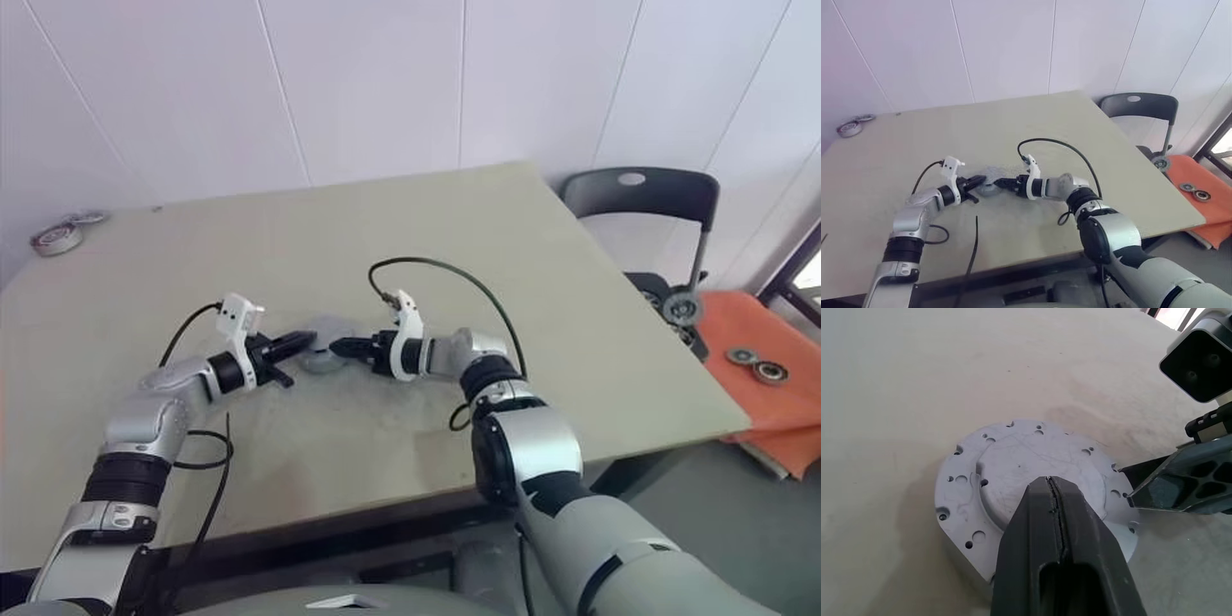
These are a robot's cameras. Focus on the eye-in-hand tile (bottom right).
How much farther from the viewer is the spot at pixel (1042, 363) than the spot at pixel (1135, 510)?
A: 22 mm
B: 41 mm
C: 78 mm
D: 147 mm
D: 147 mm
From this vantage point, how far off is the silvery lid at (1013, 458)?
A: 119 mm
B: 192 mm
A: 119 mm
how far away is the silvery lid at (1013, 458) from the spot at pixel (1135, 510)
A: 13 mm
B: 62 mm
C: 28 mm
B: 62 mm
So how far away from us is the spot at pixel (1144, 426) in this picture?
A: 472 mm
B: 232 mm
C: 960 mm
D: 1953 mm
B: 232 mm
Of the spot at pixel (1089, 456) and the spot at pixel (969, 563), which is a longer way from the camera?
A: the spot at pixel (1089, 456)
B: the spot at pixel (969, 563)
A: the spot at pixel (1089, 456)
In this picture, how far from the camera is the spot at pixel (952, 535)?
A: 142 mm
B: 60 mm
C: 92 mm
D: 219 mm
C: 92 mm
